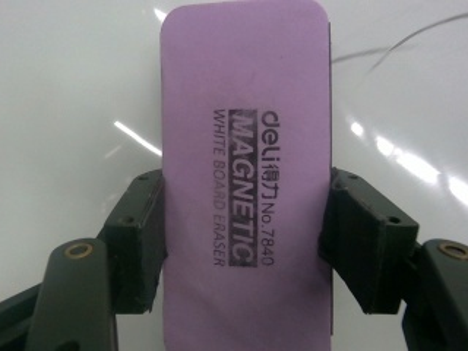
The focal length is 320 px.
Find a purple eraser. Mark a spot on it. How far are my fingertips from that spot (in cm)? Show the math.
Where the fingertips would meet: pixel (240, 199), depth ≈ 11.2 cm
Purple eraser: pixel (244, 51), depth ≈ 8.9 cm
Forward = object depth - fingertip depth = 8.9 - 11.2 = -2.3 cm
Right of the fingertips ≈ -0.1 cm
Down from the fingertips ≈ -4.3 cm
Total distance = √(forward² + right² + down²) = √((-2.3)² + (-0.1)² + (-4.3)²) = 4.9 cm
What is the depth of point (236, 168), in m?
0.093
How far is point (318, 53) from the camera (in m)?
0.089
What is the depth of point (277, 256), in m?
0.094
